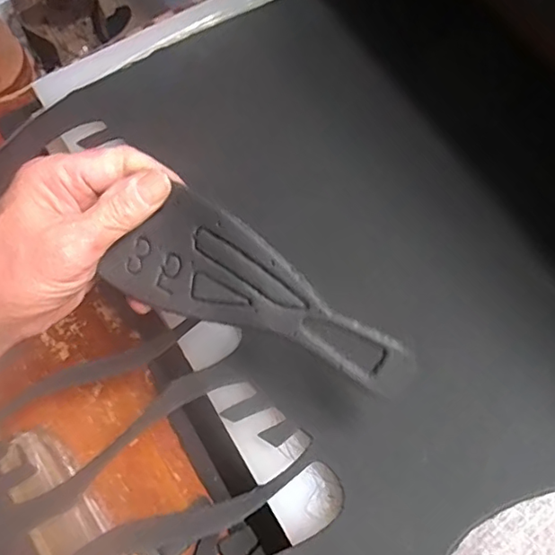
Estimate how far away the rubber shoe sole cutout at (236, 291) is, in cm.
27.0
